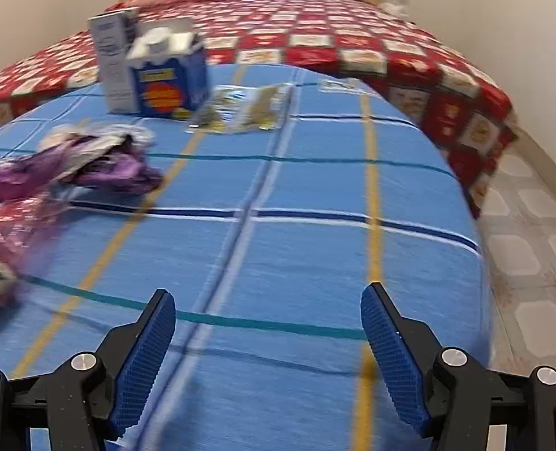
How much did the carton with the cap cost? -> I can't tell its price from the photo.
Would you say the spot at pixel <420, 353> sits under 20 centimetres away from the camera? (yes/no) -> Yes
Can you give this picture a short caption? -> Gripper over a blue checked cloth
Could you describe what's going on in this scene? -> Two dark gripper fingers reach over a surface covered by a blue cloth with yellow, white and green lines. Cartons and crinkled wrappers or bags sit toward the far and left sides. Behind them is something covered in red and white checked fabric, with a tiled floor visible on the right.
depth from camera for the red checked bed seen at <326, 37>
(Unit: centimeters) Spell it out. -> Sixty-six centimetres
